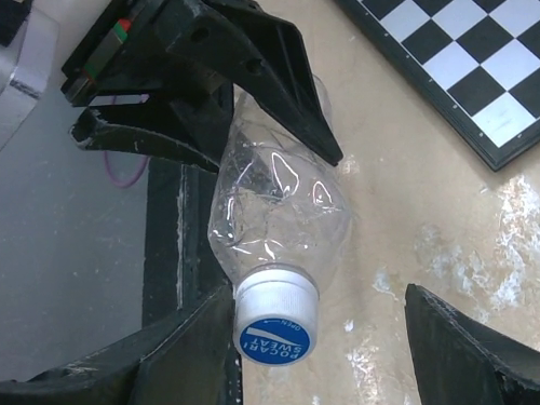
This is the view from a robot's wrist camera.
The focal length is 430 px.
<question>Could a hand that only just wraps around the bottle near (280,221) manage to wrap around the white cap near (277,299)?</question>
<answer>yes</answer>
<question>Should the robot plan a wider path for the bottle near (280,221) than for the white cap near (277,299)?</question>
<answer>yes</answer>
